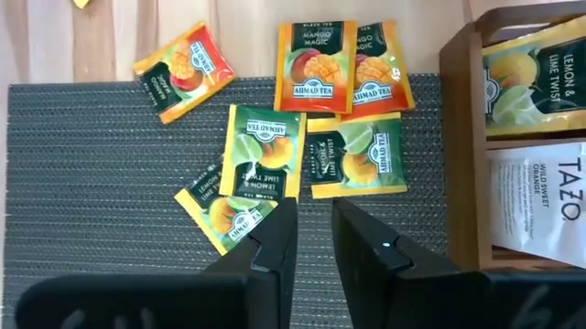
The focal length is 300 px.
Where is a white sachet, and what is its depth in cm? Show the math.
Position in the image: (537, 183)
Opposite edges: (537, 146), (537, 254)
Apparent size = 254 - 146 = 108 px
Actual size ≈ 6.6 cm
Distance from the camera = focal length · actual size / apparent size = 300 · 6.6 / 108 = 18.3 cm
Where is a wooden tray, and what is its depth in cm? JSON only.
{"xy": [497, 26], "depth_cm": 18.9}
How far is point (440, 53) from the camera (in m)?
0.241
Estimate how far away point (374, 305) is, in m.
0.071
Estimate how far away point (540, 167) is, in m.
0.180
